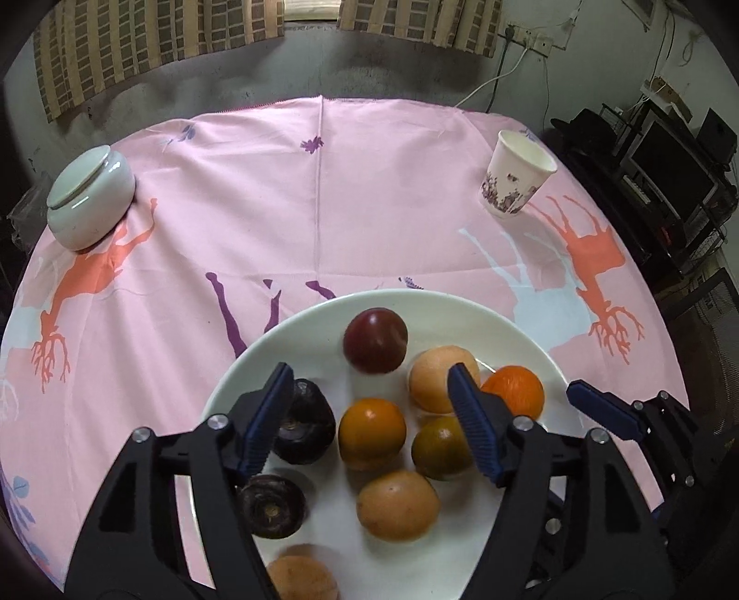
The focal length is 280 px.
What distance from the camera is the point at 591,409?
11.6cm

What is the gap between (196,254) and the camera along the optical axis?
21.6cm

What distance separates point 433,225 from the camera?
0.270 meters

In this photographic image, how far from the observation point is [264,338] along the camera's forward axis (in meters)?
0.158

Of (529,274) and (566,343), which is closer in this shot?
(566,343)

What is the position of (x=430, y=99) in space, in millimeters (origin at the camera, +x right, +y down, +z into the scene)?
(215, -681, 810)

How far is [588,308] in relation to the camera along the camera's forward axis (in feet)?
0.754

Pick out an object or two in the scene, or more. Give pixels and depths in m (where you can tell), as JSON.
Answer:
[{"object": "white lidded jar", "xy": [88, 203]}, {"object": "paper cup", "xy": [517, 173], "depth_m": 0.238}, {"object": "dark red plum", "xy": [375, 340], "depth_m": 0.158}, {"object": "white plate", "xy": [462, 307], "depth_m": 0.188}, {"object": "pink tablecloth", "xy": [324, 208], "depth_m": 0.266}, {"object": "orange", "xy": [515, 393], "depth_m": 0.144}]

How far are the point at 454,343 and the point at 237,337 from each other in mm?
154

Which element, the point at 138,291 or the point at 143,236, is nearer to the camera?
the point at 138,291

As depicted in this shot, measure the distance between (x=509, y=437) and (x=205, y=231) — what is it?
27.7cm

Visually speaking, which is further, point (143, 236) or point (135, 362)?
point (143, 236)

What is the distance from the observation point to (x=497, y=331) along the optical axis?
7.27 inches

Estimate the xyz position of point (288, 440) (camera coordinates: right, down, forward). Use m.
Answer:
(-0.044, 0.080, 0.135)

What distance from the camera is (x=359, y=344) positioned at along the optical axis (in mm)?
160

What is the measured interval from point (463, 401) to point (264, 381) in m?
0.112

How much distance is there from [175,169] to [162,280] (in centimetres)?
18.3

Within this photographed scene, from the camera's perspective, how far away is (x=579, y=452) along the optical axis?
0.061 metres
